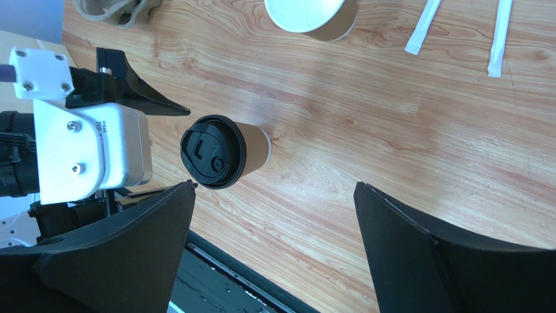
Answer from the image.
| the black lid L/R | left |
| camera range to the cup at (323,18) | 10 inches |
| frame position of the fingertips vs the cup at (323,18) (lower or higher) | lower |
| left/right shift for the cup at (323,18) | 2 inches right |
